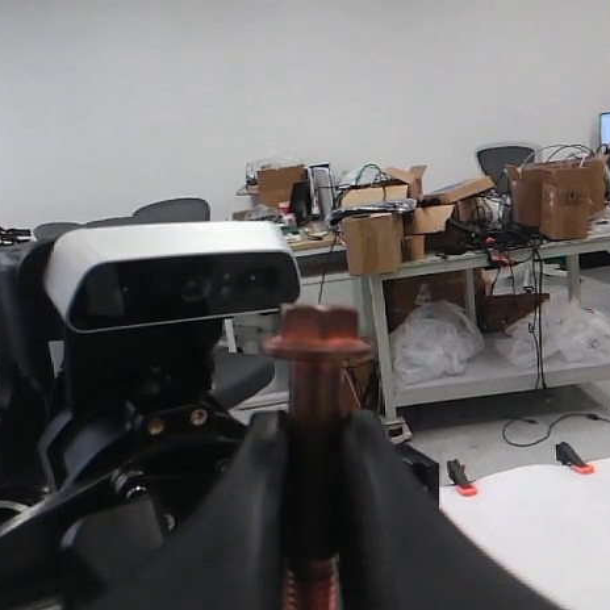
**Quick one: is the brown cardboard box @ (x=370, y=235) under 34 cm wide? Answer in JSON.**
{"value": true}

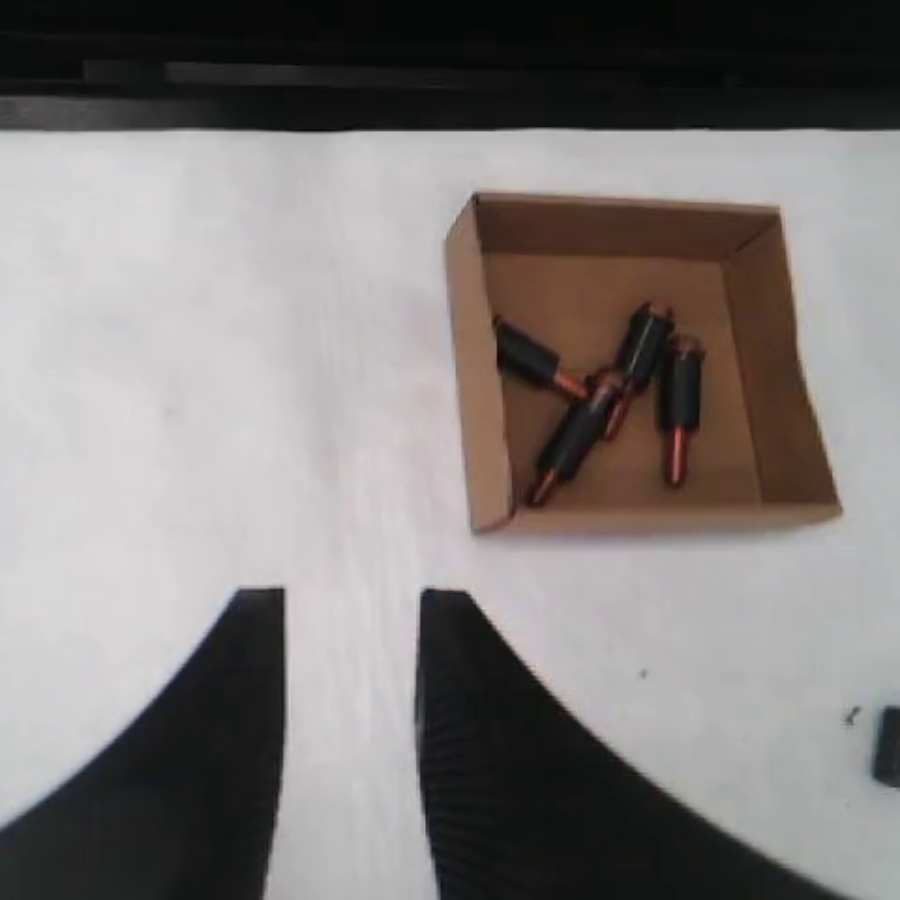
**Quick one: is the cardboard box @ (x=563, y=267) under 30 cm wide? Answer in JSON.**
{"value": true}

